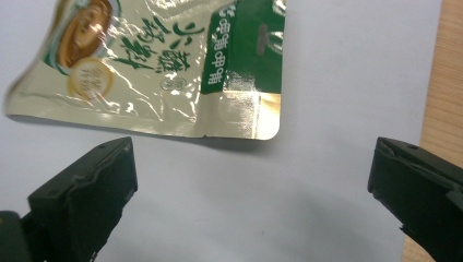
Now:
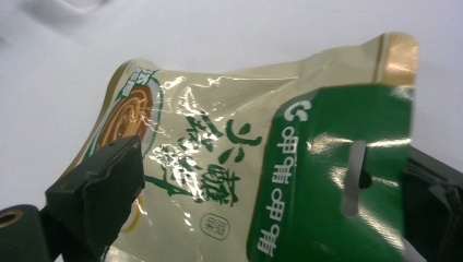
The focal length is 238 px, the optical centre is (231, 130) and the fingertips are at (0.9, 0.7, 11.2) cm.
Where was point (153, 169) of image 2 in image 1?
[119, 53]
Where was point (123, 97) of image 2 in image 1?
[80, 7]
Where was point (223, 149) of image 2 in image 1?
[172, 40]
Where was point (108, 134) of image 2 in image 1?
[71, 33]
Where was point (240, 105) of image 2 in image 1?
[182, 14]
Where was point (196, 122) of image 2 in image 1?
[149, 23]
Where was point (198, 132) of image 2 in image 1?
[151, 30]
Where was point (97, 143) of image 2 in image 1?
[59, 41]
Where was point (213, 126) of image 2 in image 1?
[163, 26]
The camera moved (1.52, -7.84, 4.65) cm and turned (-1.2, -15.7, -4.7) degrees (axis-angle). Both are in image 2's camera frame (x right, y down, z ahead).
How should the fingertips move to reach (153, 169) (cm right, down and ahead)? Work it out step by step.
Match in image 1: (119, 53)
Lens distortion: small
Without the rotation = (119, 53) rotated by (1.2, 15.7, 4.7) degrees = (197, 48)
Shift in y = 48 - 169 = -121 px
Pixels from centre = 48 - 130 = -82 px
Depth = (focal length × move down - pixels from centre × move ahead) / shift = (238 × (-7.84) - (-82) × 4.65) / (-121) = (-1865.92 - (-381.3)) / (-121) = -1484.62 / (-121) = 12.3 cm
Right of the camera = (x - centre x) × depth / focal length = (153 - 231) × 12.3 / 238 = -4.0 cm
Down from the camera = (y - centre y) × depth / focal length = (169 - 130) × 12.3 / 238 = 2.0 cm
From the fingertips = (right, down, depth) - fingertips = (-4.0, 2.0, 12.3) - (0.9, 0.7, 11.2) = (-4.9, 1.3, 1.1) cm
Between the fingers? maybe
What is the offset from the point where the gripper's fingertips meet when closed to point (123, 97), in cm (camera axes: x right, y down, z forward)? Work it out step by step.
Match in image 1: (80, 7)
Lens distortion: small
Without the rotation = (80, 7) rotated by (1.2, 15.7, 4.7) degrees = (168, 7)
Shift in y = 7 - 97 = -90 px
Pixels from centre = 7 - 130 = -123 px
Depth = (focal length × move down - pixels from centre × move ahead) / shift = (238 × (-7.84) - (-123) × 4.65) / (-90) = (-1865.92 - (-571.95)) / (-90) = -1293.97 / (-90) = 14.4 cm
Right of the camera = (x - centre x) × depth / focal length = (123 - 231) × 14.4 / 238 = -6.5 cm
Down from the camera = (y - centre y) × depth / focal length = (97 - 130) × 14.4 / 238 = -2.0 cm
From the fingertips = (right, down, depth) - fingertips = (-6.5, -2.0, 14.4) - (0.9, 0.7, 11.2) = (-7.4, -2.7, 3.2) cm
Between the fingers? no
